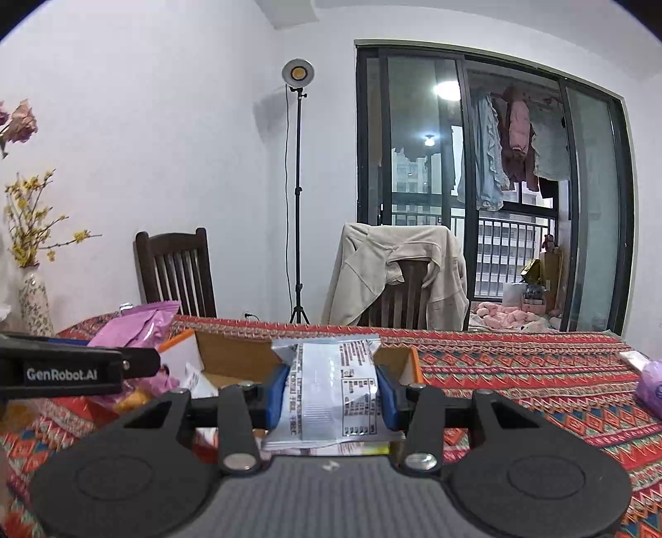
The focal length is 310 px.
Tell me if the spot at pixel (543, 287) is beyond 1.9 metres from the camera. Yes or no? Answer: Yes
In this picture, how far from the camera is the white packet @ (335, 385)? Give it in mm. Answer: Roughly 119 millimetres
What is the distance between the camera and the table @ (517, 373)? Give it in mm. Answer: Roughly 442 millimetres
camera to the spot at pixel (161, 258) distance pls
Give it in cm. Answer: Roughly 95 centimetres
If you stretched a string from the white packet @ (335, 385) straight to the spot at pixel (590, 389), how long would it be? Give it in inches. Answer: Roughly 19 inches
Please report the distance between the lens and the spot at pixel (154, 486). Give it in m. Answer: Roughly 0.04 metres
